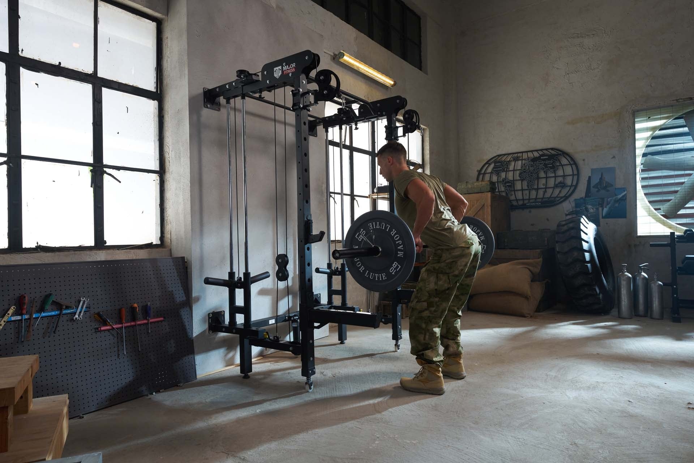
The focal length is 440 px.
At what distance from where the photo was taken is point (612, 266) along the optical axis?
19.7ft

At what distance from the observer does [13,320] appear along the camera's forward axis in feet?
7.50

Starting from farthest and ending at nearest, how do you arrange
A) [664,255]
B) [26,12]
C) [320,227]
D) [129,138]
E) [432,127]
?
[432,127], [664,255], [320,227], [129,138], [26,12]

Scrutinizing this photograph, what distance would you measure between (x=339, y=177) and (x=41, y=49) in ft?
10.1

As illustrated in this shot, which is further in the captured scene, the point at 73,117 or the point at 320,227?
the point at 320,227

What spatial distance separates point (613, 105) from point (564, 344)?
3.97 meters

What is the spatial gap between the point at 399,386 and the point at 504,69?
5.96 meters

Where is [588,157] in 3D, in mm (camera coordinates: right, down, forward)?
(3476, -1058, 6316)

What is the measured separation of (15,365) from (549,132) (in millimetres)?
6925

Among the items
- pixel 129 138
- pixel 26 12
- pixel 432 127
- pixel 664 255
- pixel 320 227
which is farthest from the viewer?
pixel 432 127

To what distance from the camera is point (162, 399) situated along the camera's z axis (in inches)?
106

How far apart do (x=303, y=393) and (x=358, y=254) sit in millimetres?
945

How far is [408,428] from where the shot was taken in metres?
2.21

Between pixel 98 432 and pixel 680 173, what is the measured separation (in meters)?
6.80

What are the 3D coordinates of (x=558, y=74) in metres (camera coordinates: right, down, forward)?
(3.17, -2.35, 6.58)

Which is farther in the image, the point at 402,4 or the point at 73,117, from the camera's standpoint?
the point at 402,4

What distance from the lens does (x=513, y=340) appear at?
4.09 metres

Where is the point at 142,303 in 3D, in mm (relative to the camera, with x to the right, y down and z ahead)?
(-1327, 466, 2850)

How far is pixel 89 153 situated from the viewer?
2.90 meters

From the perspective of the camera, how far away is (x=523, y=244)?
596cm

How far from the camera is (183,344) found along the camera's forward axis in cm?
303

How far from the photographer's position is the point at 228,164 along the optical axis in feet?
10.7

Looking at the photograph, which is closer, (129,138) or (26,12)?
(26,12)
